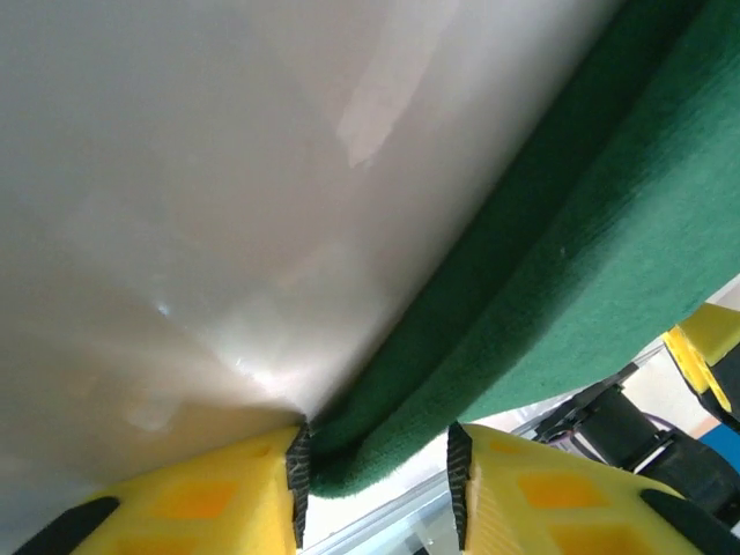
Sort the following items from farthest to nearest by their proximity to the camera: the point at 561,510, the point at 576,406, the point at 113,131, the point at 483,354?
1. the point at 576,406
2. the point at 483,354
3. the point at 561,510
4. the point at 113,131

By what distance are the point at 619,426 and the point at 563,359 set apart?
0.379 metres

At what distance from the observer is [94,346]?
0.162 feet

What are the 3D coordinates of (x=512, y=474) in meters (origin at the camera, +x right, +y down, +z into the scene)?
(0.022, 0.030, 0.070)

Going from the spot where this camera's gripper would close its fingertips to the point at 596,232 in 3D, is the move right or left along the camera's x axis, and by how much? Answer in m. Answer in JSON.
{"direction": "right", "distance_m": 0.036}

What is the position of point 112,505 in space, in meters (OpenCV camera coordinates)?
(-0.035, 0.031, 0.062)

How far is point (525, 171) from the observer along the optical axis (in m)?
0.073

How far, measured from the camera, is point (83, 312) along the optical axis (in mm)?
46

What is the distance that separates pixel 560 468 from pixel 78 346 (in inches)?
2.71

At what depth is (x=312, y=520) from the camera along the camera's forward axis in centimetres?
16.4

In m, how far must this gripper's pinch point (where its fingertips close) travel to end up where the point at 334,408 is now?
0.012

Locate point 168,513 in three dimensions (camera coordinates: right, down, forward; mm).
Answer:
(-27, 32, 61)

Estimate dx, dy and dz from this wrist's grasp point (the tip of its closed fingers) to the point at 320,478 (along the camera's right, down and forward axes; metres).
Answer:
(-0.013, 0.010, 0.007)

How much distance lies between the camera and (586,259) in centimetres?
7.8

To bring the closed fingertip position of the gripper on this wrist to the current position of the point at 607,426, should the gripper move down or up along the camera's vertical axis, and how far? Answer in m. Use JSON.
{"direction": "down", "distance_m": 0.114}

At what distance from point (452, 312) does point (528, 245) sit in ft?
0.060

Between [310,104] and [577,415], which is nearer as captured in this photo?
[310,104]

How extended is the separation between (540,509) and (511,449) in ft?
0.052

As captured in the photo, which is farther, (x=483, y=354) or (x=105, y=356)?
(x=483, y=354)

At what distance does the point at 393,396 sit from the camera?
93 mm

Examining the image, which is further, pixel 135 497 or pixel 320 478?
pixel 320 478

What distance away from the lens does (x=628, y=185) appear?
7.1 centimetres

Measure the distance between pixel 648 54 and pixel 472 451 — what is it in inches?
2.58

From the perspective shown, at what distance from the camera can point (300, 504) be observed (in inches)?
3.24

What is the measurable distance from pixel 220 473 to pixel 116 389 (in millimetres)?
25

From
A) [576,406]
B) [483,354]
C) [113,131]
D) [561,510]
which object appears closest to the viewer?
[113,131]

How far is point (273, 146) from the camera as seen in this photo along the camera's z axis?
4.5cm
